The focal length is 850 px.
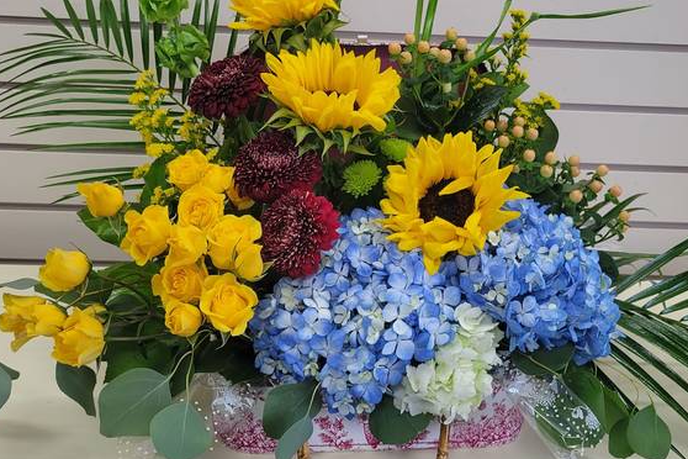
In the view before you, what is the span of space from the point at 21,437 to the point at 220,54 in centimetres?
60

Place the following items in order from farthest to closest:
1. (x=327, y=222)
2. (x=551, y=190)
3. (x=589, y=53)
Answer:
(x=589, y=53) → (x=551, y=190) → (x=327, y=222)

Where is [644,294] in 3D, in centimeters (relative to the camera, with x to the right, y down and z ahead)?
(34, 7, 93)

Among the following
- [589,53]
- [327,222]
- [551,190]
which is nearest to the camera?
[327,222]

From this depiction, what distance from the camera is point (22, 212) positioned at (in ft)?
4.27

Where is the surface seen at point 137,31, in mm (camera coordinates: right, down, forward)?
(-288, -277, 1200)

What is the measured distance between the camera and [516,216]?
70 centimetres

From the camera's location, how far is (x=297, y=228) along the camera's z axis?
689mm

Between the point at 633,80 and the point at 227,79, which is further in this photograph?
the point at 633,80

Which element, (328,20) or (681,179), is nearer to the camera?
(328,20)

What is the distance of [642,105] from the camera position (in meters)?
1.24

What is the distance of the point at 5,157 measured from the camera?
127 centimetres

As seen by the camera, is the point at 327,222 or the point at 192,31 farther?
the point at 192,31

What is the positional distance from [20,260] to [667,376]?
0.96 meters

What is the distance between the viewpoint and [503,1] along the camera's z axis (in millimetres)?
1189

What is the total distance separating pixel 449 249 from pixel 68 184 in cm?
70

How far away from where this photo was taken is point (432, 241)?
70 centimetres

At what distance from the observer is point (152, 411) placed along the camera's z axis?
0.72 metres

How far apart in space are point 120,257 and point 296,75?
72cm

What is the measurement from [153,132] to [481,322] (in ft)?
1.36

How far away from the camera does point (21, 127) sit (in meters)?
1.24

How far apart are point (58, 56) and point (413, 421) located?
76cm

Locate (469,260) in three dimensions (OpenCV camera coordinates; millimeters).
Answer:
(108, 27, 726)
